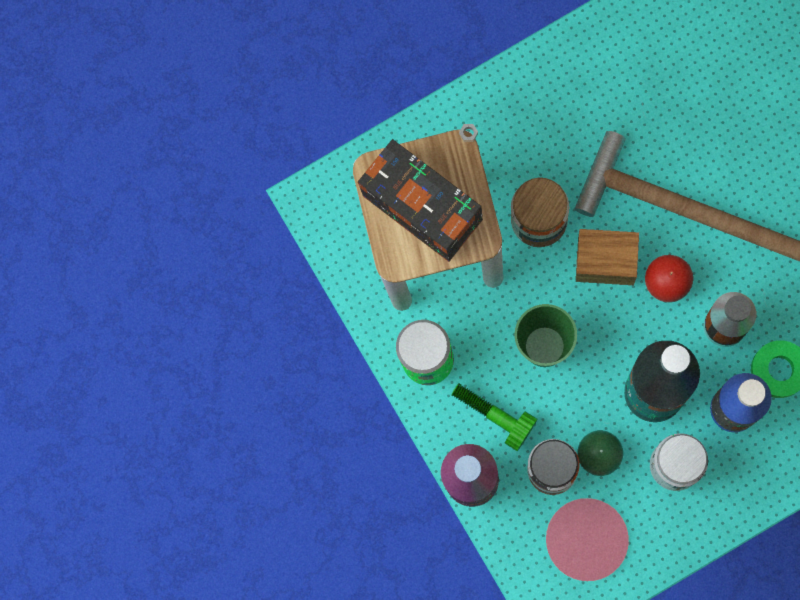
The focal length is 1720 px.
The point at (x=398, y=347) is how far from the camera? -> about 6.8 ft
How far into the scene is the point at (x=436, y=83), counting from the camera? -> about 10.0 ft
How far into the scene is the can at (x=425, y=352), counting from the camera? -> about 6.8 ft
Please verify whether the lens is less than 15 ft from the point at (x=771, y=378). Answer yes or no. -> yes
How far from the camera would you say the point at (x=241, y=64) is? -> about 10.1 ft
